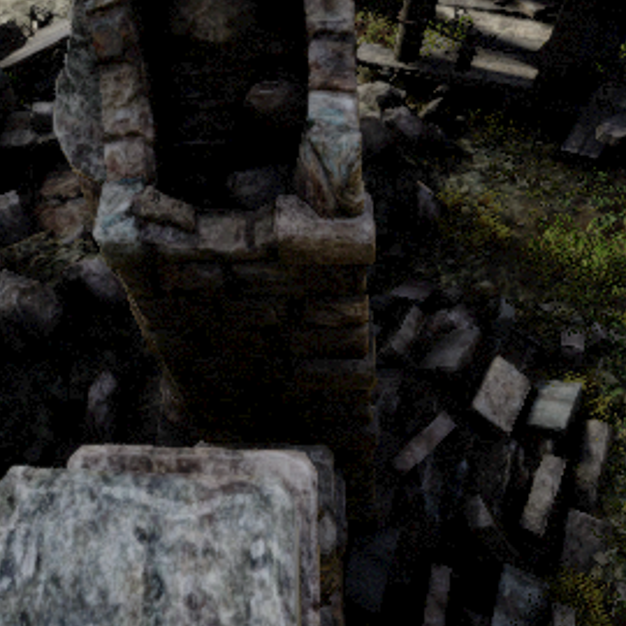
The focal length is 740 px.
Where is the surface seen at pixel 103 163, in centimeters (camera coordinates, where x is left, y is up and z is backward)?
(112, 79, -374)

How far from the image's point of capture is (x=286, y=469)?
8.45ft

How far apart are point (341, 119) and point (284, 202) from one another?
533 millimetres

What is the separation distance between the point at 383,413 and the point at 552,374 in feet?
6.73

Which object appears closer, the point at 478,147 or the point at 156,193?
the point at 156,193

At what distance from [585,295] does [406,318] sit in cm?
222

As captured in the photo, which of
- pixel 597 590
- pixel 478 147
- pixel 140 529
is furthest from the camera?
pixel 478 147

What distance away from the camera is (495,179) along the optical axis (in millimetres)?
11363

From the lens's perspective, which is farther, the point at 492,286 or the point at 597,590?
the point at 492,286

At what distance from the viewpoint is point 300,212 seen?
3508mm

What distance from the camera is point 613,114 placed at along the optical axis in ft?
37.3

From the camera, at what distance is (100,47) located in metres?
3.57

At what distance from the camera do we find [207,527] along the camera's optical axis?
199 centimetres

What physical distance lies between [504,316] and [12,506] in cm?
772

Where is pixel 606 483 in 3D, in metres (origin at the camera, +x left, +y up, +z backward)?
(-2.83, -1.67, -8.20)

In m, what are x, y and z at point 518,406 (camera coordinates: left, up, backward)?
(-2.04, -0.94, -8.31)

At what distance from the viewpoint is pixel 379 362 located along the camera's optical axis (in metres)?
8.43

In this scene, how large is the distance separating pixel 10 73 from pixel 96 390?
9.33 m

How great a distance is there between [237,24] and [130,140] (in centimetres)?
79

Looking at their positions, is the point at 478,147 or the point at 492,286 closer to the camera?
the point at 492,286

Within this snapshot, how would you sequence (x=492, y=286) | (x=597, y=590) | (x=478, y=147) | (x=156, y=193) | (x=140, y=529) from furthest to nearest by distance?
(x=478, y=147) → (x=492, y=286) → (x=597, y=590) → (x=156, y=193) → (x=140, y=529)

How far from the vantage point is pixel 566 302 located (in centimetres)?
972

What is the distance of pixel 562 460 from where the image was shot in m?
7.96
